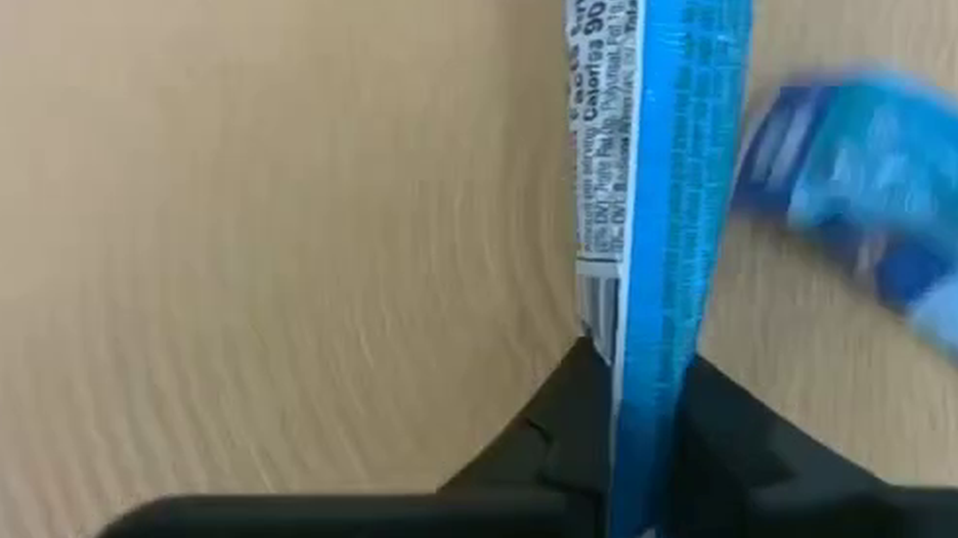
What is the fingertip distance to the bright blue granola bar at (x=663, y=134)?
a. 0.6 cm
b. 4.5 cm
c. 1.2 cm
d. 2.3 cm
b
